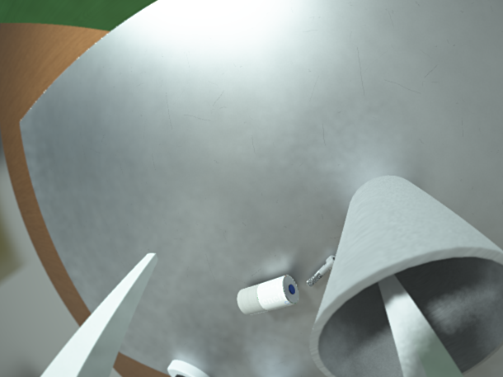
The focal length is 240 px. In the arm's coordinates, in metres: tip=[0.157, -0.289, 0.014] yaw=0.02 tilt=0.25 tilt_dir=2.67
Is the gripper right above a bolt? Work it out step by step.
Bolt: pixel (322, 270)
Going straight down, the gripper lands at: (297, 193)
Offset right in the image ≈ 0.024 m
Offset up in the image ≈ -0.060 m
Image right, in the arm's axes = (cos(yaw), sin(yaw)) = (cos(0.02), sin(0.02)) = (1.000, 0.020)
Image up, in the arm's axes = (-sin(yaw), cos(yaw)) = (-0.020, 1.000)
Move = offset right * image right + offset up * image up = 0.024 * (1.000, 0.020) + (-0.060) * (-0.020, 1.000) = (0.025, -0.060) m
Target = tip + move = (0.157, -0.289) + (0.025, -0.060) = (0.182, -0.349) m
Length of the move = sqrt(0.025^2 + (-0.060)^2) = 0.065 m
Lined up (within 0.02 m)? 0.065 >= 0.02, so no
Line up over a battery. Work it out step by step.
Battery: pixel (268, 295)
Going straight down, the gripper lands at: (297, 193)
Offset right in the image ≈ -0.017 m
Offset up in the image ≈ -0.082 m
Image right, in the arm's axes = (cos(yaw), sin(yaw)) = (cos(0.02), sin(0.02)) = (1.000, 0.020)
Image up, in the arm's axes = (-sin(yaw), cos(yaw)) = (-0.020, 1.000)
Move = offset right * image right + offset up * image up = -0.017 * (1.000, 0.020) + (-0.082) * (-0.020, 1.000) = (-0.015, -0.082) m
Target = tip + move = (0.157, -0.289) + (-0.015, -0.082) = (0.142, -0.371) m
Length of the move = sqrt((-0.015)^2 + (-0.082)^2) = 0.083 m
Lined up before moving (within 0.02 m)? 0.083 >= 0.02, so no
